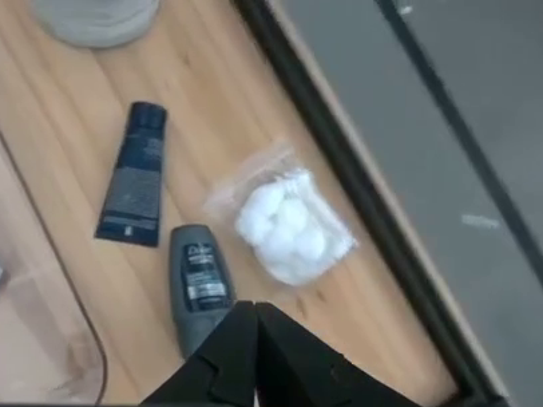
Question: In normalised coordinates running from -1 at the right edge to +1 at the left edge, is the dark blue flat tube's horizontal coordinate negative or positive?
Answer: Positive

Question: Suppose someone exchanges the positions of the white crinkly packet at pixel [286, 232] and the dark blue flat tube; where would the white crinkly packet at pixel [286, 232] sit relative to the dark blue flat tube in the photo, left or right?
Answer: Left

